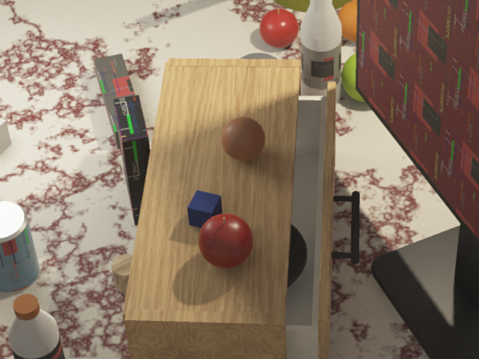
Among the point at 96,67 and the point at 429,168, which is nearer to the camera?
the point at 429,168

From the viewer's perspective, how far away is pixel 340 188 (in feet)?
6.22

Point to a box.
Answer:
[133,148]

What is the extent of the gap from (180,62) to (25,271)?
360 mm

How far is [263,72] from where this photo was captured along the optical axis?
1.82 m

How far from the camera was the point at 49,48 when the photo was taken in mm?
2148

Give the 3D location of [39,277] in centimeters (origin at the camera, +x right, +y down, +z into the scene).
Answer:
(-27.4, 13.4, 180.7)

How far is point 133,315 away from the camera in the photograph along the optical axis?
60.23 inches

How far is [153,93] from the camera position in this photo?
2058 millimetres

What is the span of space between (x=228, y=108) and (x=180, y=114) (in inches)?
2.55

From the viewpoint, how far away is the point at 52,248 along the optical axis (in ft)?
6.04

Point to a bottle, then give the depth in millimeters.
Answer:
(34, 331), 1567 millimeters

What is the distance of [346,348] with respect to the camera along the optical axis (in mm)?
1698

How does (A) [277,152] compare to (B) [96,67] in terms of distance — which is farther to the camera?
(B) [96,67]

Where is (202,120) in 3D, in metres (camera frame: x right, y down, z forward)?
(-0.049, -0.078, 1.756)

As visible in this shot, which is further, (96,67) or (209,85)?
(96,67)

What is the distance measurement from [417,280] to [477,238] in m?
0.16

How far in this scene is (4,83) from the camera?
2093mm

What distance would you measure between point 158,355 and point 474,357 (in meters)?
0.41
